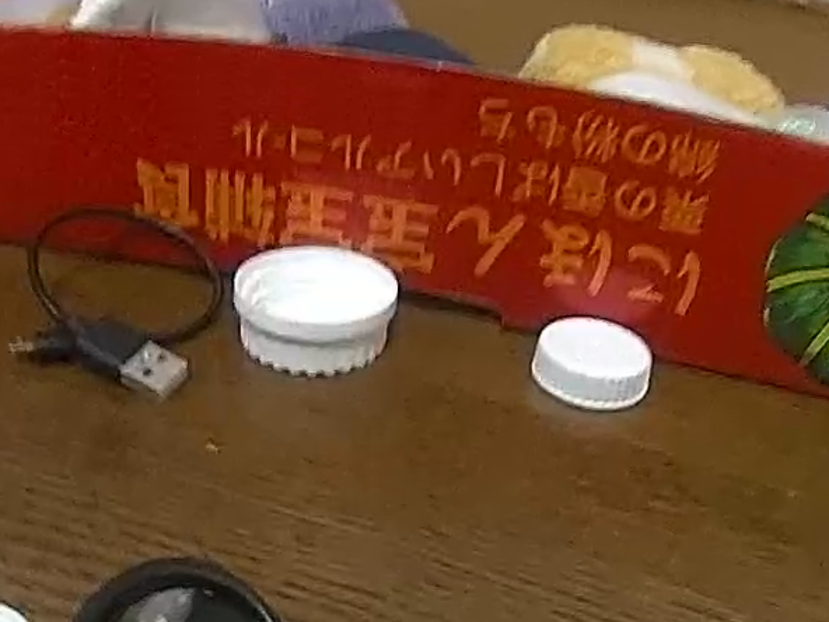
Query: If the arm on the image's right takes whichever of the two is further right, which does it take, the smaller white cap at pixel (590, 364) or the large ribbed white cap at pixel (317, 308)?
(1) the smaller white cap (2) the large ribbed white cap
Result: 1
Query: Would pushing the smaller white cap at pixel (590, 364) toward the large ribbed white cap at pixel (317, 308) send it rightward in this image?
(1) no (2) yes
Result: 1
